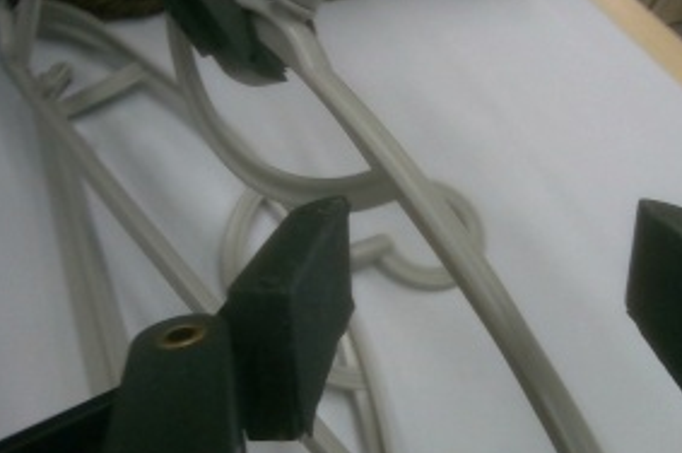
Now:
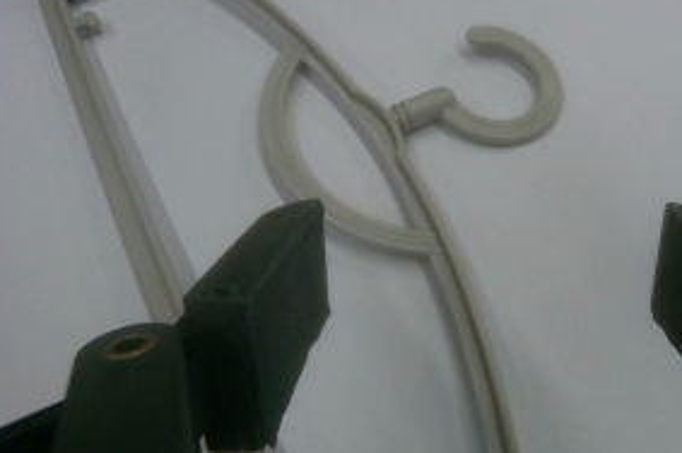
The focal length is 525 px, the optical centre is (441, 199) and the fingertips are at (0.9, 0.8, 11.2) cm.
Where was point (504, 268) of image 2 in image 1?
[418, 405]
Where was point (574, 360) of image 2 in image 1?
out of view
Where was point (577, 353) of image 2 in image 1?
out of view
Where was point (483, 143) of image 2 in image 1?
[413, 286]
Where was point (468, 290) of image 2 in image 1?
[385, 426]
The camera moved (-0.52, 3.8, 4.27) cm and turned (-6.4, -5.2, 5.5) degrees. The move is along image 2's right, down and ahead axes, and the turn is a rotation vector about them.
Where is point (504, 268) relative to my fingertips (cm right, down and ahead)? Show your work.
In image 1: (418, 405)
Lens distortion: small
Without the rotation = (418, 405) rotated by (6.4, 5.2, -5.5) degrees = (482, 339)
Shift in y = 339 - 268 = 71 px
Pixels from centre = 339 - 199 = 140 px
Depth = (focal length · move down - pixels from centre · move ahead) / shift = (525 · 3.8 - 140 · 4.27) / 71 = (1995 - 597.8) / 71 = 1397.2 / 71 = 19.7 cm
Right of the camera = (x - centre x) · depth / focal length = (504 - 441) · 19.7 / 525 = 2.4 cm
Down from the camera = (y - centre y) · depth / focal length = (268 - 199) · 19.7 / 525 = 2.6 cm
From the fingertips = (right, down, depth) - fingertips = (2.4, 2.6, 19.7) - (0.9, 0.8, 11.2) = (1.5, 1.8, 8.5) cm
Between the fingers? no
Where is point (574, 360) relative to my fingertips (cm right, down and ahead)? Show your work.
In image 1: out of view, so can't triangulate
Estimated depth ≈ 18.3 cm
Right of the camera = (x - centre x) · depth / focal length = (574 - 441) · 18.3 / 525 = 4.6 cm
Down from the camera = (y - centre y) · depth / focal length = (360 - 199) · 18.3 / 525 = 5.6 cm
From the fingertips = (right, down, depth) - fingertips = (4.6, 5.6, 18.3) - (0.9, 0.8, 11.2) = (3.7, 4.8, 7.1) cm
Between the fingers? no
